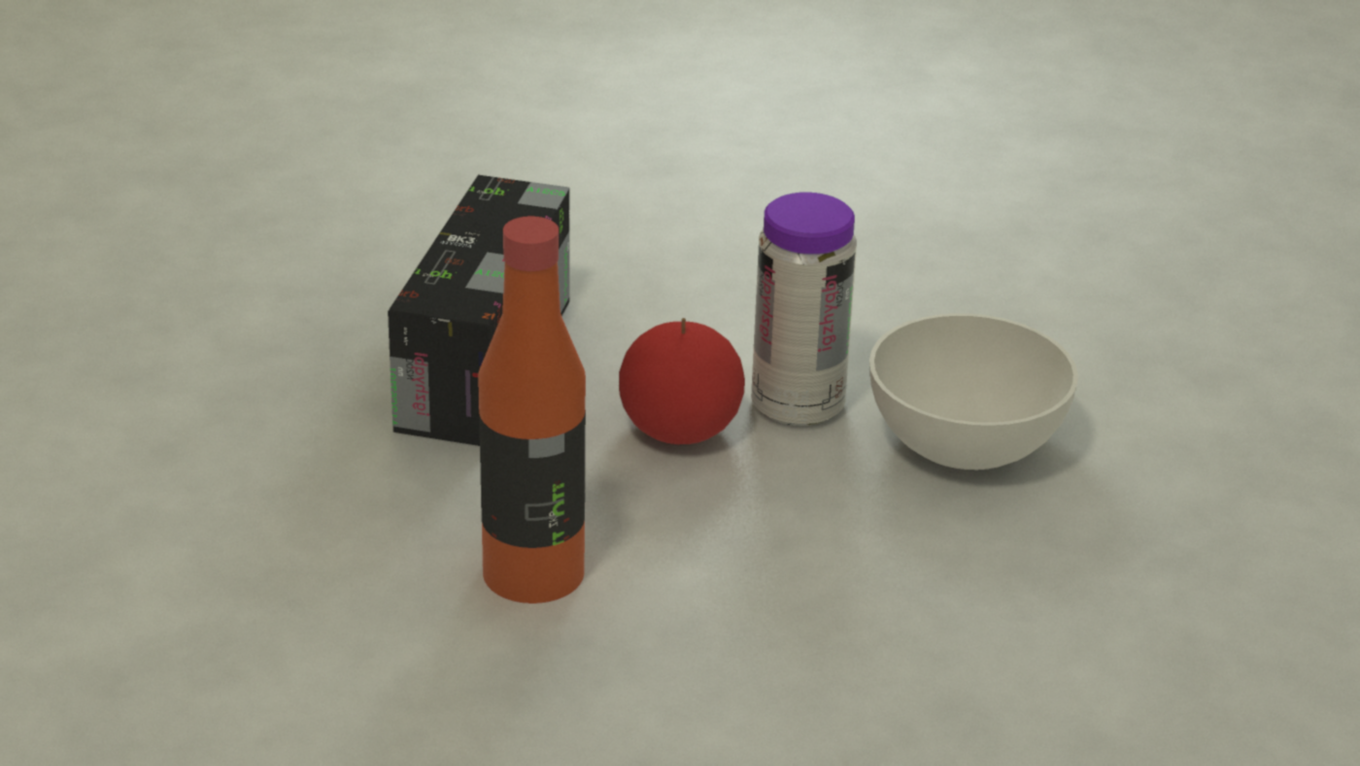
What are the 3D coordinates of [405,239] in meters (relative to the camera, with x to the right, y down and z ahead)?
(-0.198, -0.103, 1.797)

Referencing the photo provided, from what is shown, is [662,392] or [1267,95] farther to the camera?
[1267,95]

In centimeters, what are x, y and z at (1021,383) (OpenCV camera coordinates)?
(22.1, 0.0, 161.4)

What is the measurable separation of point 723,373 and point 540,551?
19.3 cm

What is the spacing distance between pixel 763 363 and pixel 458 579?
257 millimetres

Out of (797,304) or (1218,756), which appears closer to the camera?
(1218,756)

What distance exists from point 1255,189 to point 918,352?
416mm

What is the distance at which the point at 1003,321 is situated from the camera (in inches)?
63.49

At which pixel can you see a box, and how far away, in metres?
(461, 307), 1.543 metres

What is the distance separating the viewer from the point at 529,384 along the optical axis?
1367 millimetres

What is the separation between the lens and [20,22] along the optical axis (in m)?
2.087

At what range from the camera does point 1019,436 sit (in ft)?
4.991

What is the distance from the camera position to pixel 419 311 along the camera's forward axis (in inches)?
60.56

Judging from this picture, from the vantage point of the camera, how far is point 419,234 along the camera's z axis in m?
1.803

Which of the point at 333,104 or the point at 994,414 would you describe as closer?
the point at 994,414

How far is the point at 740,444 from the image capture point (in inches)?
62.51

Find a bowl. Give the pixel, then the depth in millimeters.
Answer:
(971, 388), 1625 millimeters

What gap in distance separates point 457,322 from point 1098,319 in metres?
0.470

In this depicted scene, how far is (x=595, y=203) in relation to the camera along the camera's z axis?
184.9cm
